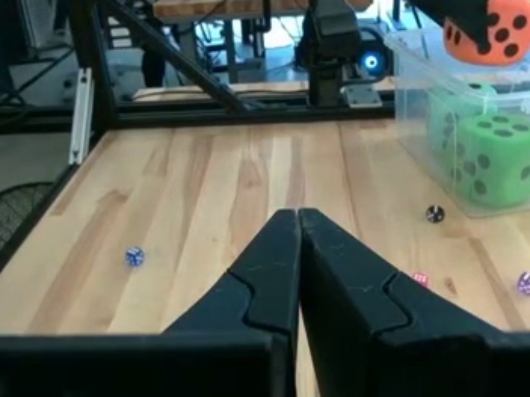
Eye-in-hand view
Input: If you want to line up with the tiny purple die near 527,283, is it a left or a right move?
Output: Right
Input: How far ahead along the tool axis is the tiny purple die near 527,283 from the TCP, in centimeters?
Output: About 26.7 cm
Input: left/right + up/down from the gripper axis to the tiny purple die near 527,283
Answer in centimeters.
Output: 22.6 cm to the right; 20.4 cm down
